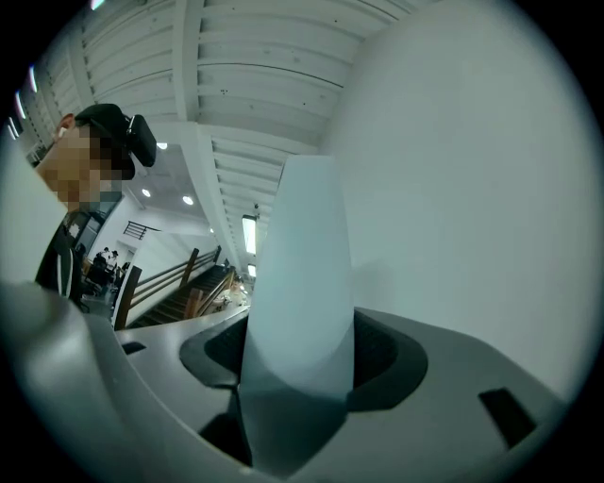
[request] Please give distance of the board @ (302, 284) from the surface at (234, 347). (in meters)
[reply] Roughly 0.054 m
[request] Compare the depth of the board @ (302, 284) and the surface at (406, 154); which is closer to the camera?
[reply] The board @ (302, 284)
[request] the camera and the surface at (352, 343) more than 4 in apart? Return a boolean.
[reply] False
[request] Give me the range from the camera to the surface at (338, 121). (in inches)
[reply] Roughly 28.2 in
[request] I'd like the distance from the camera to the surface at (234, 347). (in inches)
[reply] Roughly 2.4 in
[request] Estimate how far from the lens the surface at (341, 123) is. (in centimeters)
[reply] Roughly 64.7 cm
